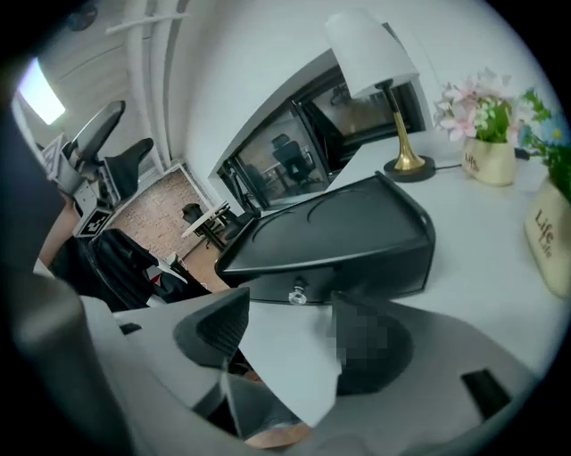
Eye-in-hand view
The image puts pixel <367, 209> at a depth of 0.127 m.
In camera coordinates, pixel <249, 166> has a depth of 2.092 m.
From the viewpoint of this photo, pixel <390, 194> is 0.124 m away.
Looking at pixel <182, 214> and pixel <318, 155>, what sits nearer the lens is pixel <318, 155>.
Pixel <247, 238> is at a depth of 0.223 m.
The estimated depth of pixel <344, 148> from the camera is 1.262 m.
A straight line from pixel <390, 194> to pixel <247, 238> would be 0.215 m long.
